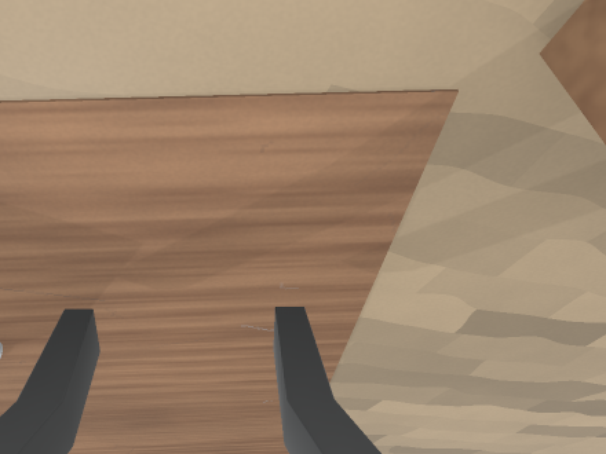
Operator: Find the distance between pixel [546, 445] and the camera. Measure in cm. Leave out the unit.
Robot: 27.9
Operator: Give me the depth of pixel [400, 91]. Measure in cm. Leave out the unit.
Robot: 8.1
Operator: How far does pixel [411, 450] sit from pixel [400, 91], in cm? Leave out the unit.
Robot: 22.7
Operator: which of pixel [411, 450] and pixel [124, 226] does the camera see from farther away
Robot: pixel [411, 450]
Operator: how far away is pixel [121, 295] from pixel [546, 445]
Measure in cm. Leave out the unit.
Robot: 23.9
